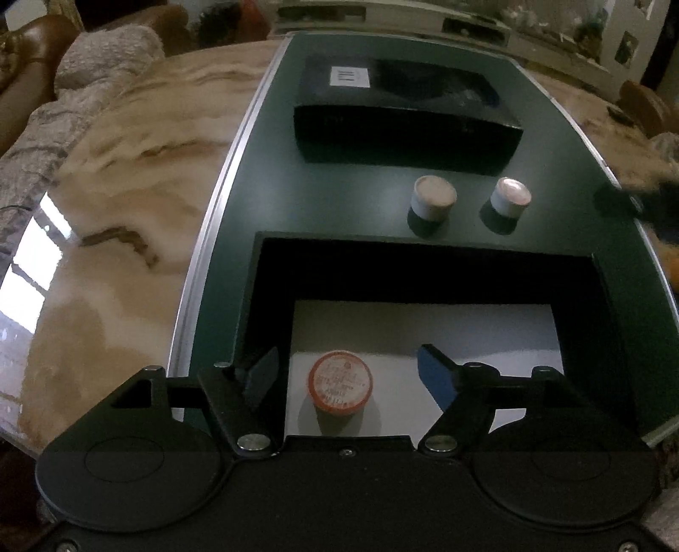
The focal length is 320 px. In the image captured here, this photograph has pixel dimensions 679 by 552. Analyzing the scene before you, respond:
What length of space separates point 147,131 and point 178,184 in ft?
0.56

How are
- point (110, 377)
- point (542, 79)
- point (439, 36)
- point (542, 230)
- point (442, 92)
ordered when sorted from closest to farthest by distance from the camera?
point (110, 377)
point (542, 230)
point (442, 92)
point (542, 79)
point (439, 36)

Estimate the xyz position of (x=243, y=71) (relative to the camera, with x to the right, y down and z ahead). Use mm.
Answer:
(-187, -366, 467)

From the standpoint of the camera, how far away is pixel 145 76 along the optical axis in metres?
0.50

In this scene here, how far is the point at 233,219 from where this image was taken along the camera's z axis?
27.0 cm

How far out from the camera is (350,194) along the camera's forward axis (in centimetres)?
29.0

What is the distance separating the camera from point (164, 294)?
0.24 metres

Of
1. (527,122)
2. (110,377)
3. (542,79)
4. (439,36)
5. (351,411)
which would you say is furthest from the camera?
(439,36)

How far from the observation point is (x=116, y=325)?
22.1 cm

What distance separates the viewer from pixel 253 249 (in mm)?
185

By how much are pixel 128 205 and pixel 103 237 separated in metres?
0.05

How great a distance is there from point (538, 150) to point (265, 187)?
364 mm

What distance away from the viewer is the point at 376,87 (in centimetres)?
31.8

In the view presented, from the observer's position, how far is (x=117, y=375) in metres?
0.20

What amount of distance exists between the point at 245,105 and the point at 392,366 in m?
0.40

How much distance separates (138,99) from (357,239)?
556 mm

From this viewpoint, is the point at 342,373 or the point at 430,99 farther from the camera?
the point at 430,99

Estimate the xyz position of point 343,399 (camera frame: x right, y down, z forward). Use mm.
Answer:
(-2, 71, 172)

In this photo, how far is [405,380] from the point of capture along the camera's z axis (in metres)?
0.20

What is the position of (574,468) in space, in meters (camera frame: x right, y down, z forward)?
(0.041, 0.035, 0.038)

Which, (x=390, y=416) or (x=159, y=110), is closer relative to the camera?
(x=390, y=416)

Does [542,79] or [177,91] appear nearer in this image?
[177,91]

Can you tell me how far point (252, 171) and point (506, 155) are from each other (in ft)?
0.97
